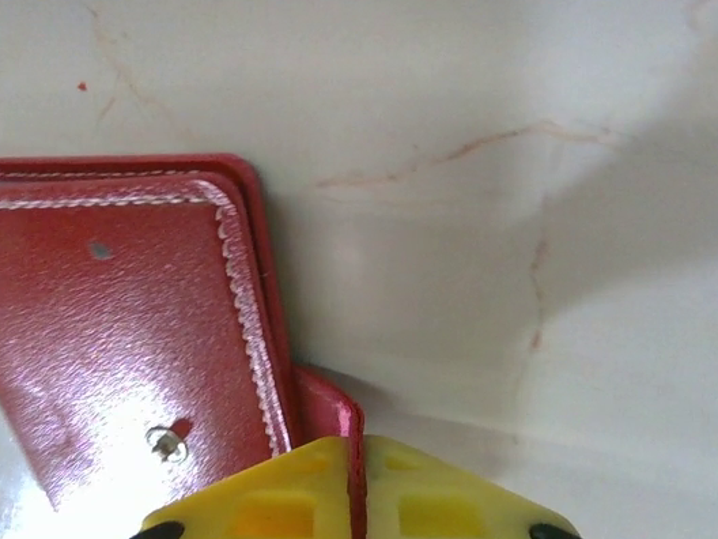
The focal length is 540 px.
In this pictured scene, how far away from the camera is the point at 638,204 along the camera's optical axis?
7.4cm

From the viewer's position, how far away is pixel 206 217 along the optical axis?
8.4 cm

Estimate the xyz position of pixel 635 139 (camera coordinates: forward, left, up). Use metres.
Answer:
(0.070, -0.036, 0.017)

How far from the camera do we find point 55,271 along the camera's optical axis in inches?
3.78

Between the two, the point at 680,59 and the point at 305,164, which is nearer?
the point at 680,59

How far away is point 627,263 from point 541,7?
0.123ft

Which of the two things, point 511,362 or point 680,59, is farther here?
point 511,362

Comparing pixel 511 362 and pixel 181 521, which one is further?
pixel 511 362

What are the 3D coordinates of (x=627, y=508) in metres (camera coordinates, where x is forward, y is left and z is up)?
(0.099, -0.050, -0.044)

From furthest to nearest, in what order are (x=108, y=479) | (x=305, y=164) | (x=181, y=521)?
1. (x=108, y=479)
2. (x=305, y=164)
3. (x=181, y=521)

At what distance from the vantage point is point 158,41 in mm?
83

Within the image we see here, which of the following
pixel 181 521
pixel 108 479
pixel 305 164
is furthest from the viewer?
pixel 108 479

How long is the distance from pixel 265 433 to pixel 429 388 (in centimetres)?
3.2

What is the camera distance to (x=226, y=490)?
0.231 ft

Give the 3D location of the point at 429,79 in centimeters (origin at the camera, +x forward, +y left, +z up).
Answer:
(7.4, -1.0, 2.6)

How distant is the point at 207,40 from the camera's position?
0.264ft

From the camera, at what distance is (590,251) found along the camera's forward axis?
7.9cm

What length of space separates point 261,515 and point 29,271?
2.52 inches

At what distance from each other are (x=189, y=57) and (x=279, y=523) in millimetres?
70

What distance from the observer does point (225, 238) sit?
0.084 meters

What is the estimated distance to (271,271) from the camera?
92mm

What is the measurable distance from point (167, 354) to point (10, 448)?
9.6 cm

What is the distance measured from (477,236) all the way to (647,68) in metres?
0.031
